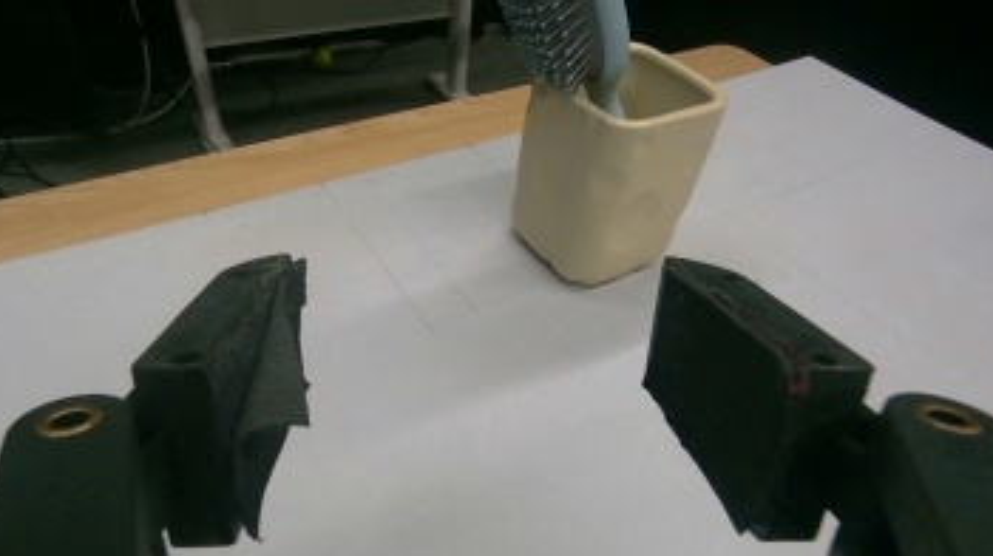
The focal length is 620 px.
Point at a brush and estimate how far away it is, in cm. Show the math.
Position in the image: (568, 32)
Edge pixels: (523, 59), (628, 59)
Apparent span = 628 − 523 = 105 px
Physical span ≈ 4.9 cm
Distance = focal length × physical span / apparent span = 620 × 4.9 / 105 = 28.9 cm
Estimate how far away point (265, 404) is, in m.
0.091
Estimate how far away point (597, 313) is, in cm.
35.4
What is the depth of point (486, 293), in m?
0.360
